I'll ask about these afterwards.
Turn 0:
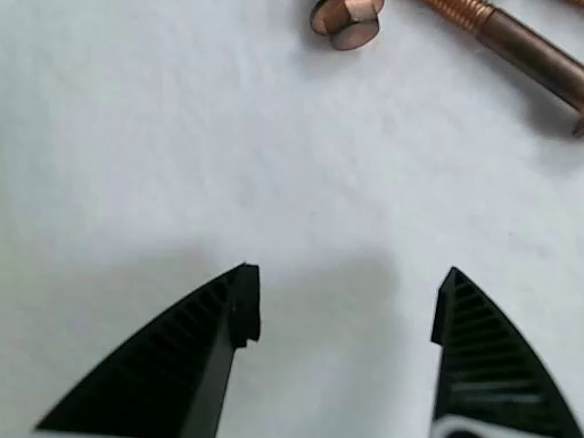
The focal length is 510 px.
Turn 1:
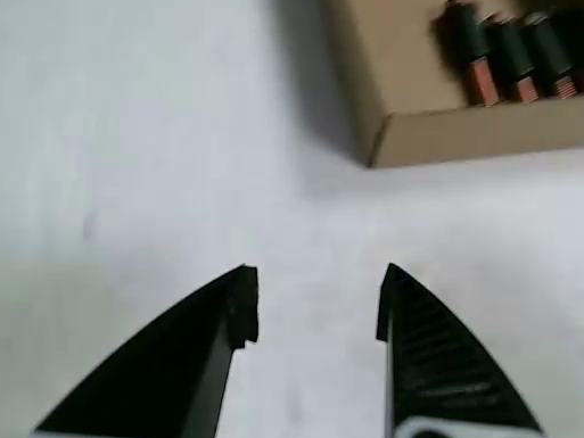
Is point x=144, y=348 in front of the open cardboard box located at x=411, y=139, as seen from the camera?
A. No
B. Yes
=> B.
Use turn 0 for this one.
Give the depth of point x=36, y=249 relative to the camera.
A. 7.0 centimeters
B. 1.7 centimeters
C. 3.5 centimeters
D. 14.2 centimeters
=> D.
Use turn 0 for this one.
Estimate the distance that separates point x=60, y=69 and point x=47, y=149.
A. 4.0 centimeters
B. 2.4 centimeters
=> B.
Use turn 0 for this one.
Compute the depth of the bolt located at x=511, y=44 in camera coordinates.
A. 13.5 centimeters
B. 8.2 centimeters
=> A.
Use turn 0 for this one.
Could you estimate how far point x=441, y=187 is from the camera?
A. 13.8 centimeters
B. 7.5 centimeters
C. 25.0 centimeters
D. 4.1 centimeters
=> A.
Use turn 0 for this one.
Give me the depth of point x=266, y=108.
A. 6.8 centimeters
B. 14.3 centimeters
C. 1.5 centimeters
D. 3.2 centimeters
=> B.
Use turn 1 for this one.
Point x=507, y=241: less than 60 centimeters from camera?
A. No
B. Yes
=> B.
